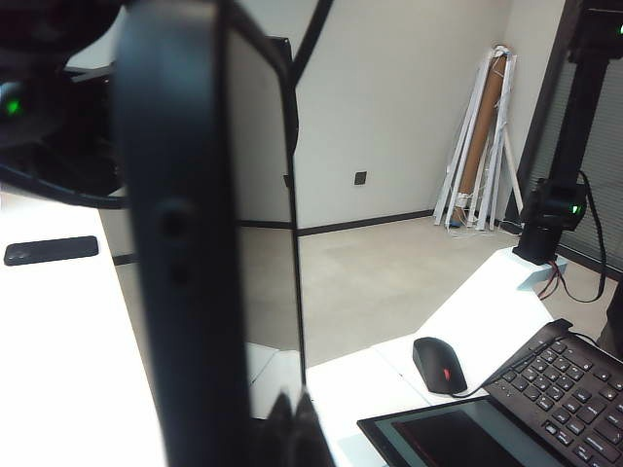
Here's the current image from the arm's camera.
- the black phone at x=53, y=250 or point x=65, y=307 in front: point x=65, y=307
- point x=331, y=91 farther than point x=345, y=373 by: 2.2 m
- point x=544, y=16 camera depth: 3.3 m
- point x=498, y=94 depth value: 3.5 m
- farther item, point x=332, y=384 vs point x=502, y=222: point x=502, y=222
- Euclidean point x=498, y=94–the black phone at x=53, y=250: 3.5 m
